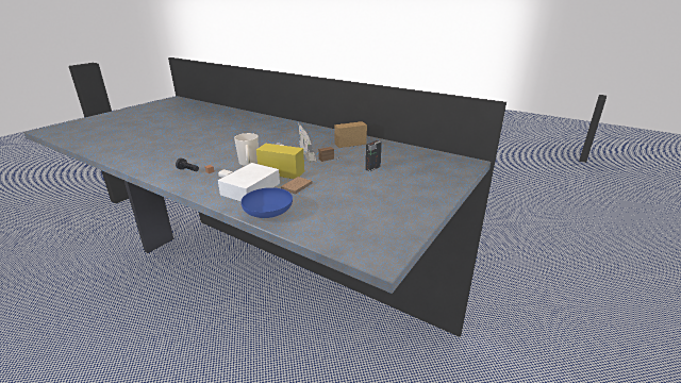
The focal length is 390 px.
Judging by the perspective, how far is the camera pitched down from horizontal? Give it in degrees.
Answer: 27
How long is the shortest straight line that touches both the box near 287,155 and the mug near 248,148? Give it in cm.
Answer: 3.7
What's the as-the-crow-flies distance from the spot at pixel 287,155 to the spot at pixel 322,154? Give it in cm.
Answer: 17.8
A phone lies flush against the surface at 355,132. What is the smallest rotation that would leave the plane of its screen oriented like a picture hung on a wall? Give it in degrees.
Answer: 1
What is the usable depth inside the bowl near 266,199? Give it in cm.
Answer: 3.5
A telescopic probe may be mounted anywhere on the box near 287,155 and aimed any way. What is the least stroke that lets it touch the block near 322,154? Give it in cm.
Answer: 10.1
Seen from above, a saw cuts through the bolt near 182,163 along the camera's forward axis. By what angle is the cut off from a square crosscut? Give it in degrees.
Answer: 32
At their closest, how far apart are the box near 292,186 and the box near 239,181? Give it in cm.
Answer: 2.8
